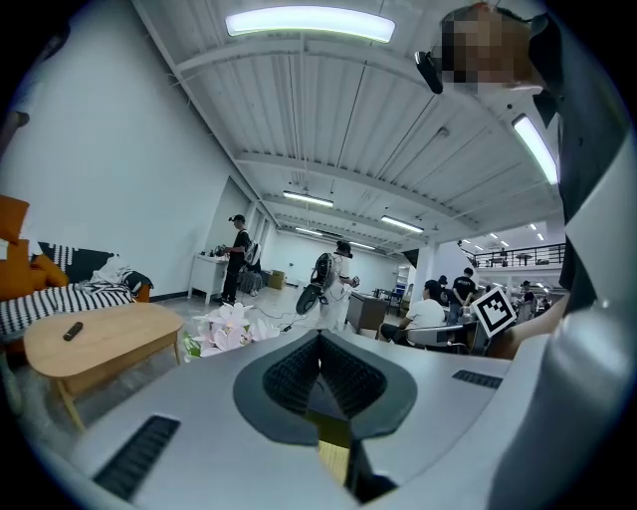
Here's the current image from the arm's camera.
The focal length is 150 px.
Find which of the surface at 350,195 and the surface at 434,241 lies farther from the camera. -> the surface at 434,241
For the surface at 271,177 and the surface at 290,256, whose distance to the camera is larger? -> the surface at 290,256
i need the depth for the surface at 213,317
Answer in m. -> about 0.23 metres
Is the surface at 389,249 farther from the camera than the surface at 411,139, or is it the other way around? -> the surface at 389,249
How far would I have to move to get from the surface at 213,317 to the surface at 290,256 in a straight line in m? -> about 4.69 metres
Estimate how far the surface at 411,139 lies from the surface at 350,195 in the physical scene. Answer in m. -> about 1.96 metres
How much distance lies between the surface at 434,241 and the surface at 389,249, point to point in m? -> about 1.48 metres
